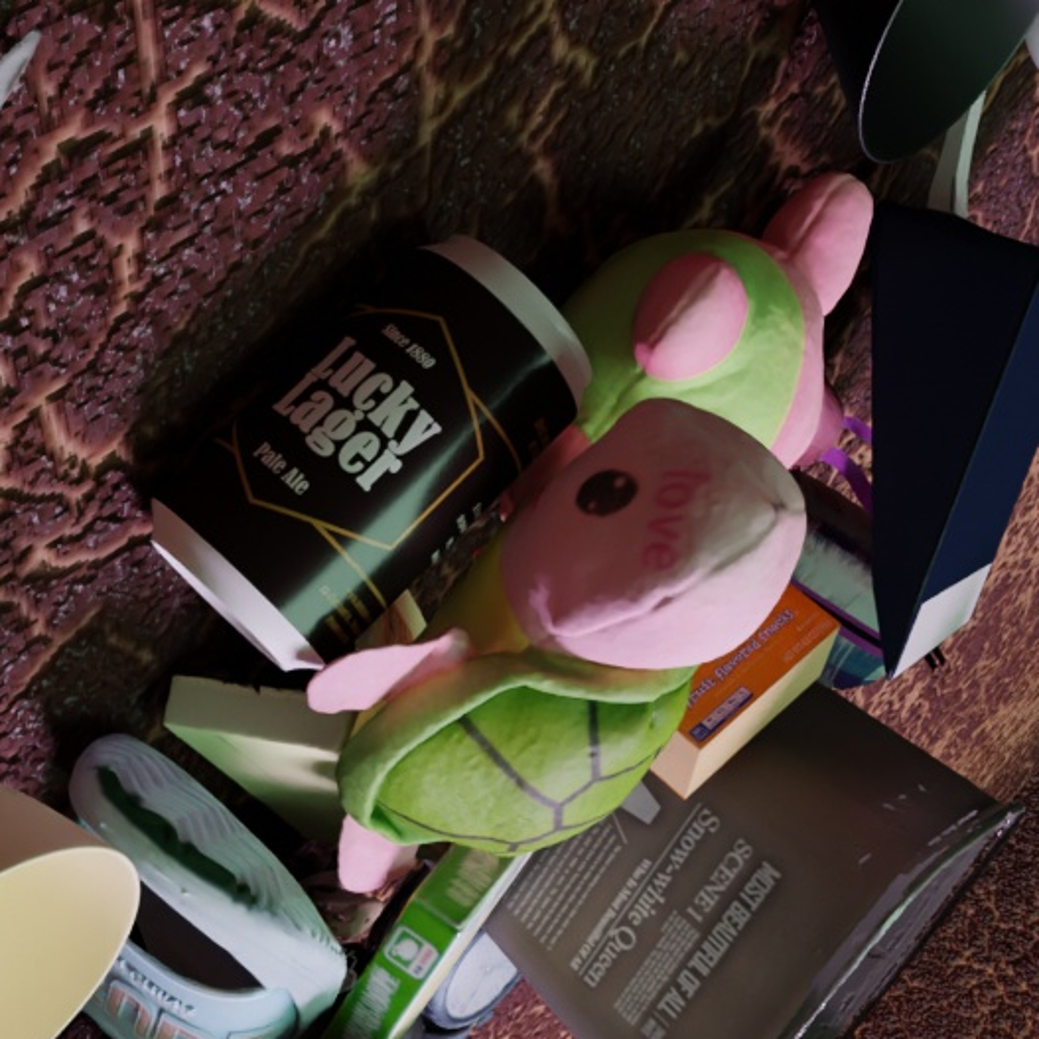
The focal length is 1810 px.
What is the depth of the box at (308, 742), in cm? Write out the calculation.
Edges: (410, 596), (306, 839)
True size ≈ 10.1 cm
Size in pixels = sqrt((410 - 306)^2 + (839 - 596)^2) = 264 px
Depth = focal length * true size / size in pixels = 1810 * 10.1 / 264 = 69.2 cm
